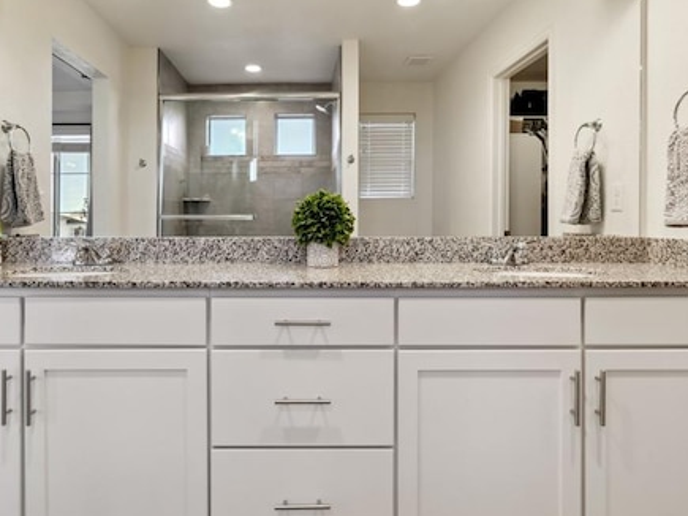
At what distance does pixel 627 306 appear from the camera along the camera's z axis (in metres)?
1.49

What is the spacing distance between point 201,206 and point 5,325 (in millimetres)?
787

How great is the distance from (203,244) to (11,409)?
2.70 ft

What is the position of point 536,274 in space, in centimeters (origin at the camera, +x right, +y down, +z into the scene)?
(64, 5, 174)

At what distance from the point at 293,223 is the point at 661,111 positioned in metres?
1.41

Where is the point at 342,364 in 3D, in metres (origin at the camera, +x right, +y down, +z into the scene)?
(-0.01, 0.30, 1.42)

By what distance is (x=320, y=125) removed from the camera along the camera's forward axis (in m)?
1.89

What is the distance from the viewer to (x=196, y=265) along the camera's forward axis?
1831mm

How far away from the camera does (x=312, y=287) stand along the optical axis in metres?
1.39

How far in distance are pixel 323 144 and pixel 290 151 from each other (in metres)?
0.13

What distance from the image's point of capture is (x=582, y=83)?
199 cm

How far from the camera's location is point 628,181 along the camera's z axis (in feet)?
6.60

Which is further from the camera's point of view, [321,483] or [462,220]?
[462,220]

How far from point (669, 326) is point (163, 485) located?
1.48 meters

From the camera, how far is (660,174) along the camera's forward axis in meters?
1.95

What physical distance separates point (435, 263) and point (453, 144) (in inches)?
18.4

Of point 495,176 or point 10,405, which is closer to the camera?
point 10,405

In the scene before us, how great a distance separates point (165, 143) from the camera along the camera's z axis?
6.08ft

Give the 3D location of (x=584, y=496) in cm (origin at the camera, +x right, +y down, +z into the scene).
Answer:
(66, 66, 151)

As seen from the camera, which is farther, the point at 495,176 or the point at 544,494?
the point at 495,176

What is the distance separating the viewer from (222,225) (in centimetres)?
187
